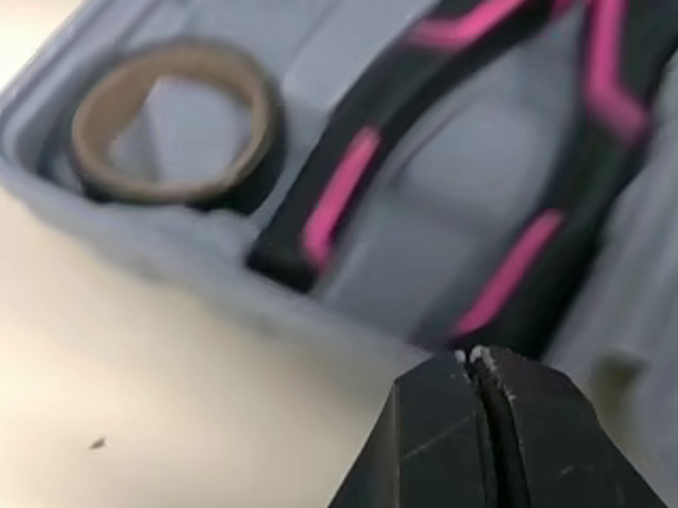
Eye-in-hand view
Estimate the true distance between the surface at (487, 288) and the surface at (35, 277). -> Around 85 mm
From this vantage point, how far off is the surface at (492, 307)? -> Around 138 mm
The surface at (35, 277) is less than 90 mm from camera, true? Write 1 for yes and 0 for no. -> 0
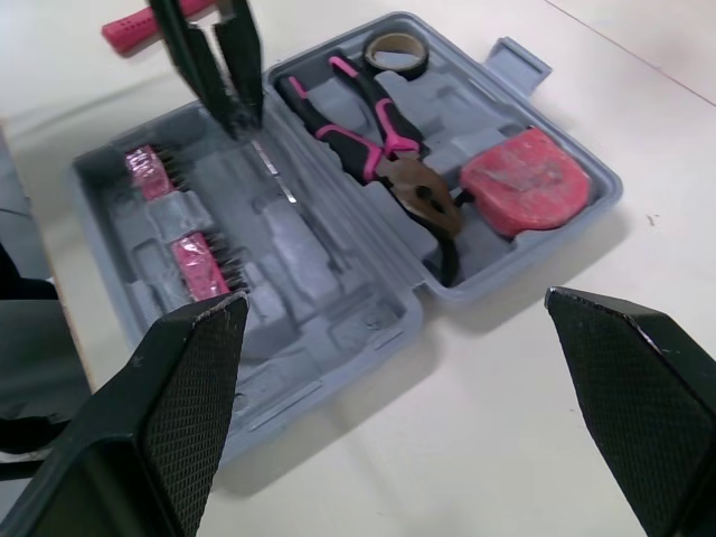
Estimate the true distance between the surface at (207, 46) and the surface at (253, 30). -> Around 24 mm
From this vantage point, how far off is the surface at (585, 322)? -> Around 87 mm
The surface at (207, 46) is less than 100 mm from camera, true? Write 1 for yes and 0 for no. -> 0
